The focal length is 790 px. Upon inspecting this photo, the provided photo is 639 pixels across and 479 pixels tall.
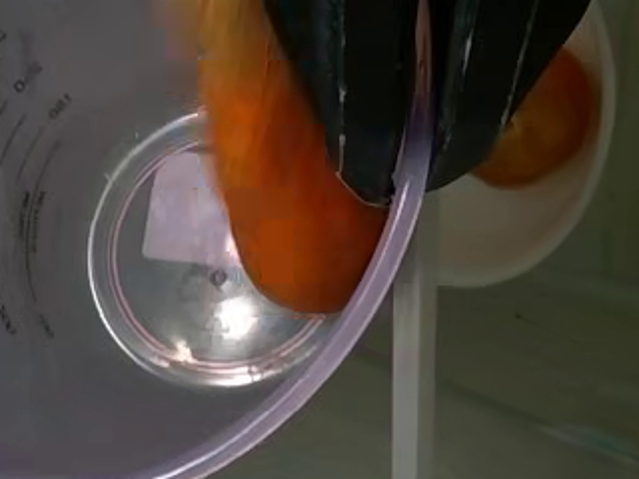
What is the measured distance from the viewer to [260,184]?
0.315 ft

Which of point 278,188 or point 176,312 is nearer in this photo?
point 278,188

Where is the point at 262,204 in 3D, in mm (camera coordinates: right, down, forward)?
(-7, -4, 98)

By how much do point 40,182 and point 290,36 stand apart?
0.11 metres

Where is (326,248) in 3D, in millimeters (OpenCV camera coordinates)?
(1, 1, 102)

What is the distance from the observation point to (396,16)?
2.77 inches

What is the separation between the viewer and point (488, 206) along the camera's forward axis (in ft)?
1.19

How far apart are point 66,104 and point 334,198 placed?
93mm

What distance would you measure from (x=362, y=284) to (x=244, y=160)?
0.02m

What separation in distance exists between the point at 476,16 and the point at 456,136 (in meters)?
0.01

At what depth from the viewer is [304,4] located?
70mm

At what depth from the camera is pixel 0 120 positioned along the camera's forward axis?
0.16 metres

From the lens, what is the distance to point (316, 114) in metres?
0.09

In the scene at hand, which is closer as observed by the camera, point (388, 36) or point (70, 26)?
point (388, 36)

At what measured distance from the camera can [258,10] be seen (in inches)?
3.35

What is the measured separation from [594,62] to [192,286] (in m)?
0.21

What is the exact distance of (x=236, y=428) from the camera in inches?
3.95

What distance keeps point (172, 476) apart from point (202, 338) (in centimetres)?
7.0

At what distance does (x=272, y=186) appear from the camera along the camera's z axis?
0.315ft

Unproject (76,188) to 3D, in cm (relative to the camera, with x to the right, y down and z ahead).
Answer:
(-5.4, -1.1, 17.7)
